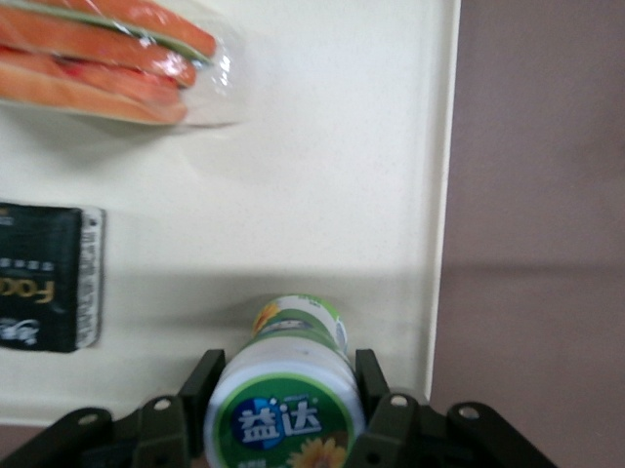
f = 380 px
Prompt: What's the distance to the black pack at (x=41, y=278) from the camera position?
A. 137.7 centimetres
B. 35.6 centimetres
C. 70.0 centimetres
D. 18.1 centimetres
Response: D. 18.1 centimetres

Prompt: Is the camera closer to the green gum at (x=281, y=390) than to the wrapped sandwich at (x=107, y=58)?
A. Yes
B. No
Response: A. Yes

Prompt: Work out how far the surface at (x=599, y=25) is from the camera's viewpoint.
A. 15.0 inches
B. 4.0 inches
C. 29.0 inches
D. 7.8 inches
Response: D. 7.8 inches

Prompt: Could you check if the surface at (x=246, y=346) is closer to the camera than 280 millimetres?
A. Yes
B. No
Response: A. Yes

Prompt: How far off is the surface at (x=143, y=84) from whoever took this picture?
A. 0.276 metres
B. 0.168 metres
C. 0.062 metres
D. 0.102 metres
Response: B. 0.168 metres

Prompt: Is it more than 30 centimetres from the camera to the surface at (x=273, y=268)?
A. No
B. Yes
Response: A. No

